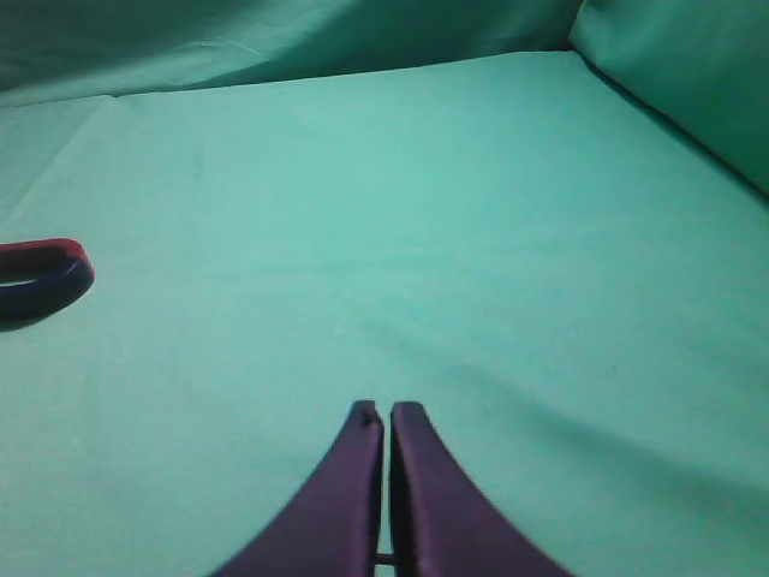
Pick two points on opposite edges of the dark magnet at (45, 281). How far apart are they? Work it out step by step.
Actual size ≈ 4.9 cm
Edge pixels: (42, 241), (48, 316)
Apparent size = √((48 - 42)² + (316 - 241)²) = 75 px
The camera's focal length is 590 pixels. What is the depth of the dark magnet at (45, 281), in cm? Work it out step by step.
Depth = focal length · actual size / apparent size = 590 · 4.9 / 75 = 38.5 cm
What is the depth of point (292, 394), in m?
0.294
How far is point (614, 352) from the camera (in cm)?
29.5
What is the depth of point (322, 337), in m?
0.322
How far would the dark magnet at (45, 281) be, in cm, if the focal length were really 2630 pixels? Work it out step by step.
Depth = focal length · actual size / apparent size = 2630 · 4.9 / 75 = 171.8 cm
